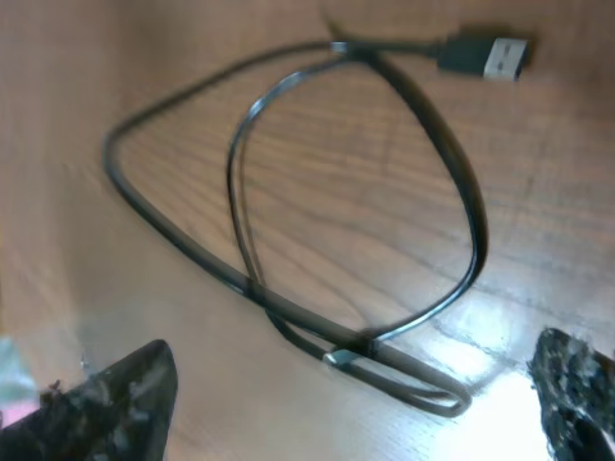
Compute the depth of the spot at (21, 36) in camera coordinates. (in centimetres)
About 60.9 cm.
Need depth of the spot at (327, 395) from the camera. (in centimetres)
About 24.1 cm.
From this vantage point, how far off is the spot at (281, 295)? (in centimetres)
About 26.1 cm.
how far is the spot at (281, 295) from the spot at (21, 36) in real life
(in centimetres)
About 60.2 cm.
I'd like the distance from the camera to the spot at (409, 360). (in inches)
About 7.8 in.
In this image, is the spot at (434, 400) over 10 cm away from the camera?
Yes.
